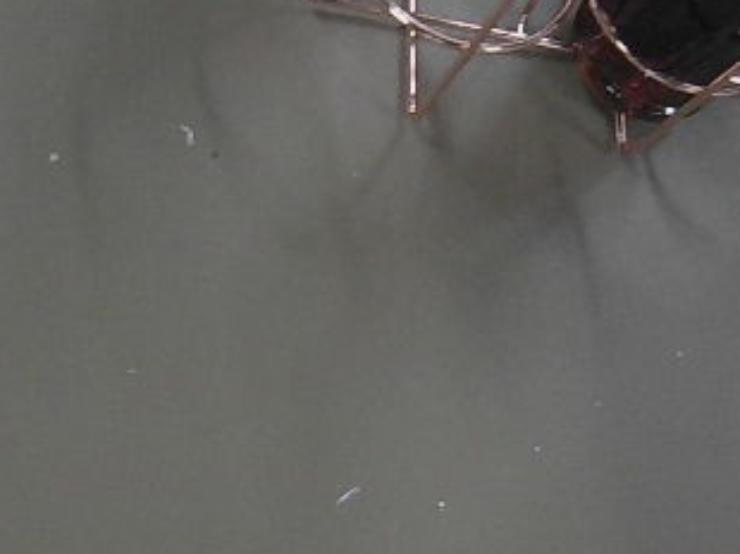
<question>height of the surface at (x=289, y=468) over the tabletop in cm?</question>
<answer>It's 0.0 cm up.</answer>
